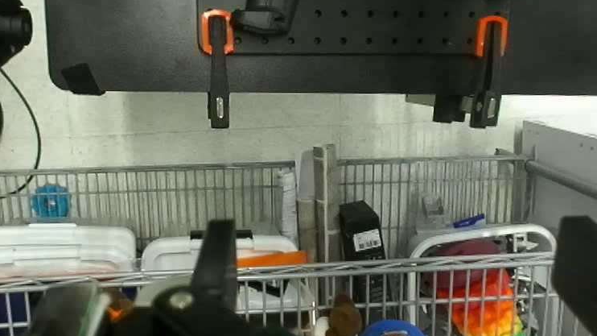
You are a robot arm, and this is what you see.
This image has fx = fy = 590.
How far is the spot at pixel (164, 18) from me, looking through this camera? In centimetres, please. Approx. 56.1 centimetres
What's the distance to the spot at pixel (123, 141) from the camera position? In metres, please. Approx. 1.313 metres
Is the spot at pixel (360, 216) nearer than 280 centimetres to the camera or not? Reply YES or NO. YES
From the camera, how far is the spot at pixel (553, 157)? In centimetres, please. Approx. 121.5 centimetres
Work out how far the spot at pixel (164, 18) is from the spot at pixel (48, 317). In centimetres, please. Approx. 49.2 centimetres
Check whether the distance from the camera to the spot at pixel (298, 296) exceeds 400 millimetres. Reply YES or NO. YES
